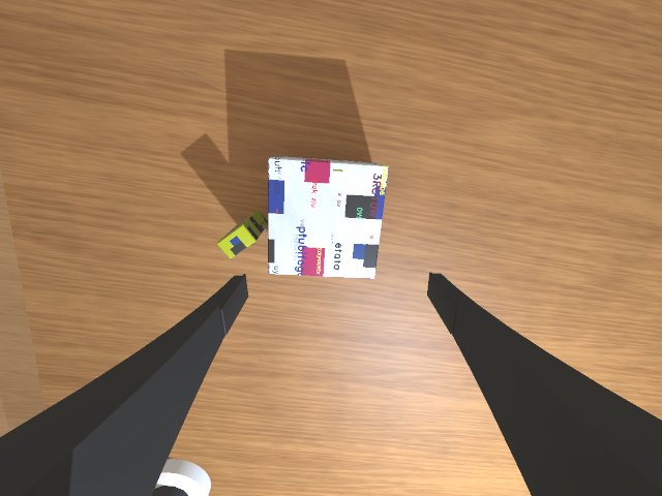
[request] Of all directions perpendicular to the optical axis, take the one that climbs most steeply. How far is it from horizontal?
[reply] 18°.
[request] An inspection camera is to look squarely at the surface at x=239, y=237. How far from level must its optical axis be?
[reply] 89°.
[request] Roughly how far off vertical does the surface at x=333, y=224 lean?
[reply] 90°.
